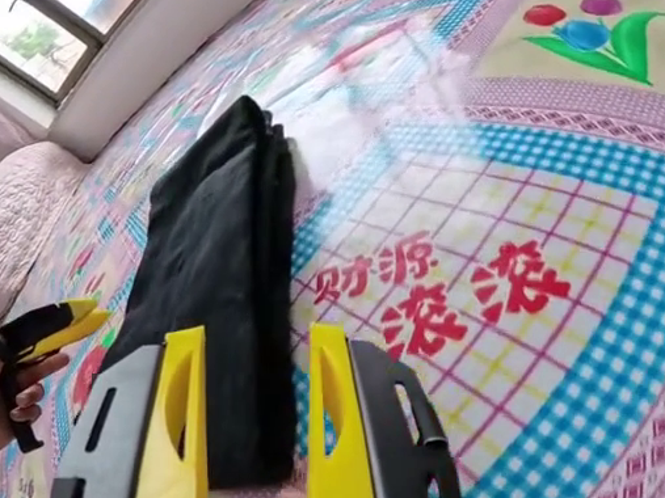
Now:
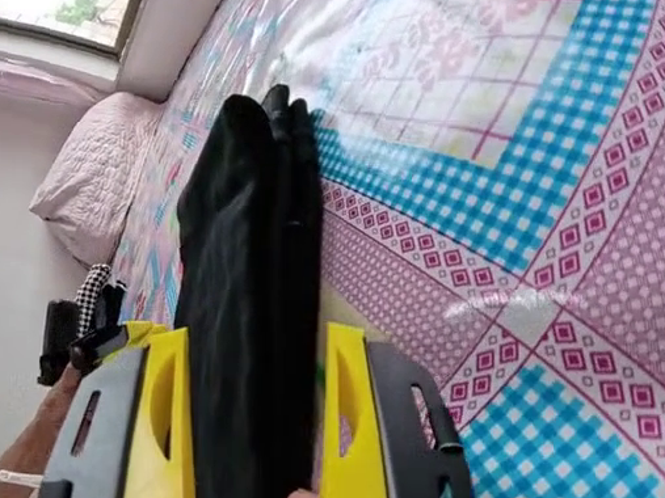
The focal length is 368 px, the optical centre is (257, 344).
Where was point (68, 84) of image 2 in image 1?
[2, 119]
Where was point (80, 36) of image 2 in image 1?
[27, 71]
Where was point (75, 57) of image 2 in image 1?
[16, 92]
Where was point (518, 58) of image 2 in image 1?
[504, 358]
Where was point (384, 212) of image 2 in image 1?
hidden
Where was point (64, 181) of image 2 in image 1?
out of view
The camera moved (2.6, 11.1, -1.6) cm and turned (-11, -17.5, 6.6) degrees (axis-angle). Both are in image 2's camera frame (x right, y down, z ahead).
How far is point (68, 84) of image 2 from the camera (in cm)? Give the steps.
Same point in image 1: (2, 119)
Lens distortion: too large to triangulate
Depth by eye ≈ 177.9 cm
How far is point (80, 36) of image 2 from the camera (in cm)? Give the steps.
Same point in image 1: (27, 71)
Lens distortion: too large to triangulate
Depth by eye ≈ 167.3 cm
